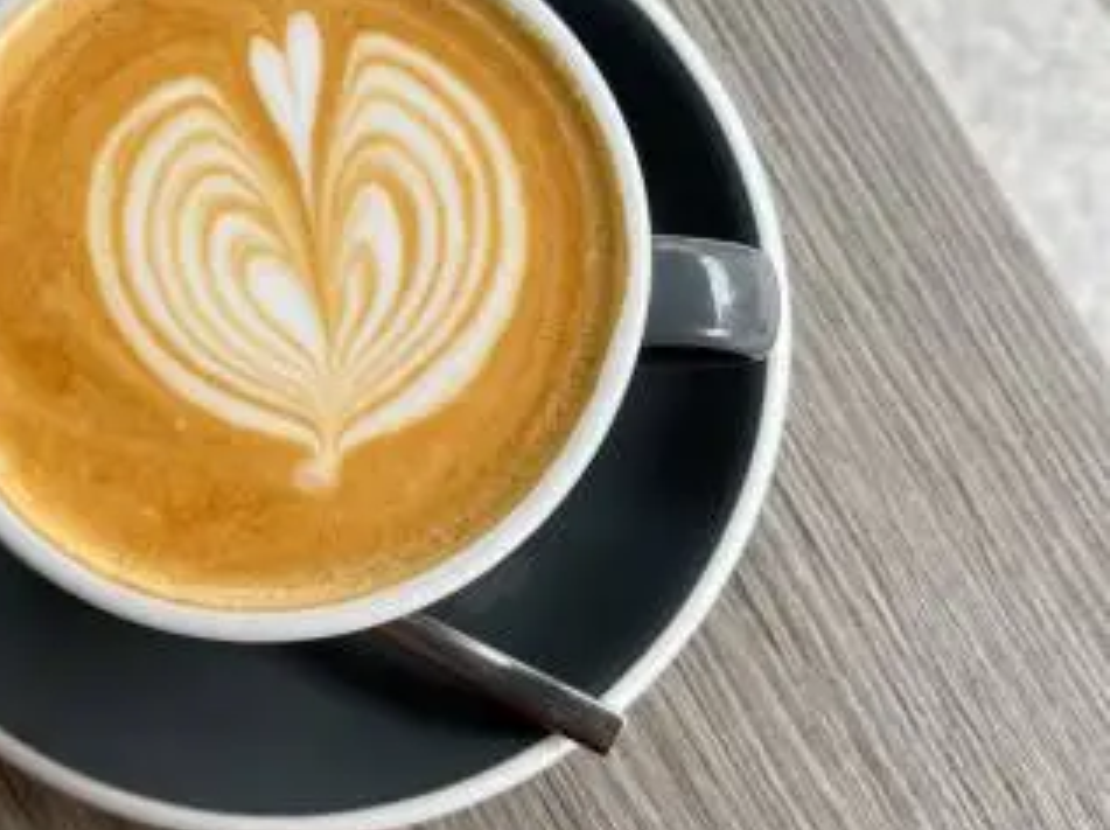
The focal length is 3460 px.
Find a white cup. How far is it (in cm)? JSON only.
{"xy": [586, 422], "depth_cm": 49.7}
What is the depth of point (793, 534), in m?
0.544
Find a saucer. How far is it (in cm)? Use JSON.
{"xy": [323, 688], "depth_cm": 51.6}
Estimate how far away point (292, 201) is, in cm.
50.7
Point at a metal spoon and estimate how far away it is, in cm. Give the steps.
Location: (509, 681)
Opposite edges: (390, 625), (614, 737)
Span in the image = sqrt((614 - 390)**2 + (737 - 625)**2) = 250 px
Actual span ~ 3.7 cm
Depth = focal length * actual span / span in the image = 3460 * 3.7 / 250 = 51.2 cm
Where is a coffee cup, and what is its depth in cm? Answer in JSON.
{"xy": [278, 267], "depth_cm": 50.5}
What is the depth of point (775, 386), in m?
0.527
